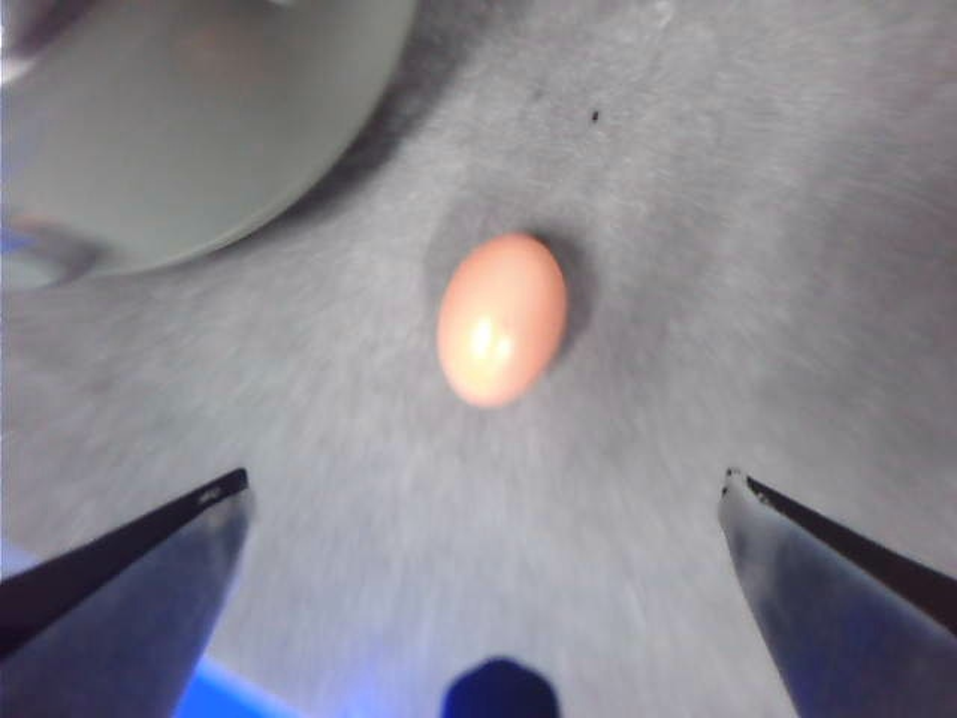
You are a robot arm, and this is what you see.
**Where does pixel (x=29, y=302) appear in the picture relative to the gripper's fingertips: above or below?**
above

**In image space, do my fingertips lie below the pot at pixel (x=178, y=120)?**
yes

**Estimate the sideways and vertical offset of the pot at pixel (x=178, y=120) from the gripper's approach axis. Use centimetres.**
left: 8.4; up: 6.6

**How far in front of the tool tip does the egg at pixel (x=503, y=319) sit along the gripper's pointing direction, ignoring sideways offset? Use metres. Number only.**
0.096

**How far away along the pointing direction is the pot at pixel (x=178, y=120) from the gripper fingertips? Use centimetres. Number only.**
7.9

